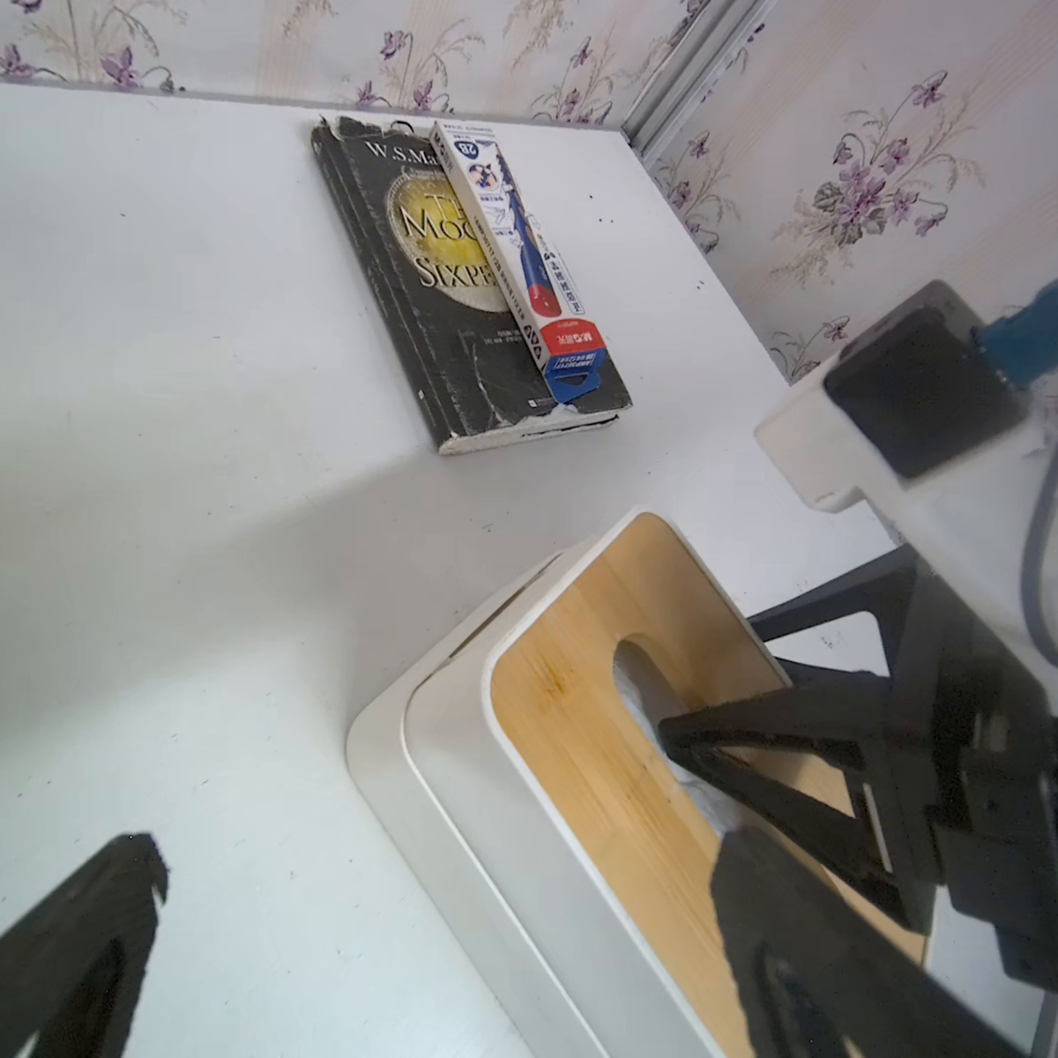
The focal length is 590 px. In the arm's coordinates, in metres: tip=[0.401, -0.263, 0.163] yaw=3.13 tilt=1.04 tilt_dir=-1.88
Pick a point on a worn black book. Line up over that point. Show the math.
Worn black book: pixel (430, 302)
Going straight down, the gripper lands at: (260, 864)
Gap right in the image ≈ 0.056 m
Gap up in the image ≈ 0.273 m
Image right, in the arm's axes = (cos(yaw), sin(yaw)) = (cos(3.13), sin(3.13)) = (-1.000, 0.012)
Image up, in the arm's axes = (-sin(yaw), cos(yaw)) = (-0.012, -1.000)
Move = gap right × image right + gap up × image up = 0.056 × (-1.000, 0.012) + 0.273 × (-0.012, -1.000) = (-0.059, -0.272) m
New position = tip + move = (0.401, -0.263) + (-0.059, -0.272) = (0.342, -0.535) m
Length of the move = √((-0.059)² + (-0.272)²) = 0.278 m
Lined up before moving (within 0.02 m)? 0.278 ≥ 0.02, so no
